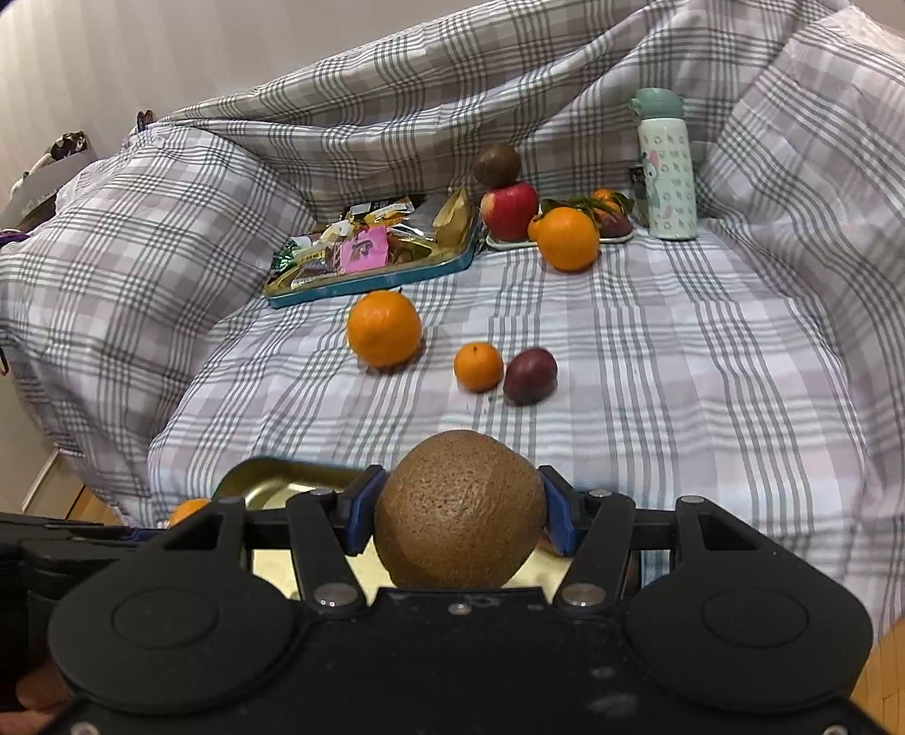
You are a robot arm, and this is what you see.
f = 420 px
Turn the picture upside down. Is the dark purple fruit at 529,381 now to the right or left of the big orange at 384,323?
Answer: left
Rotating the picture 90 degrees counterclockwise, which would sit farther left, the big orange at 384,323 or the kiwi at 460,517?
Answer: the big orange
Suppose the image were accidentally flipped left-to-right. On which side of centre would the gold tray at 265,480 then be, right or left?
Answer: right
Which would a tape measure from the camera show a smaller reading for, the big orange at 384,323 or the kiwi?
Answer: the kiwi
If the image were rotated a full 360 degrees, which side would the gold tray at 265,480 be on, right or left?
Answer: left
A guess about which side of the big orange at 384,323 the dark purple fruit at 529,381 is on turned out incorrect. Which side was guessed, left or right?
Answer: left
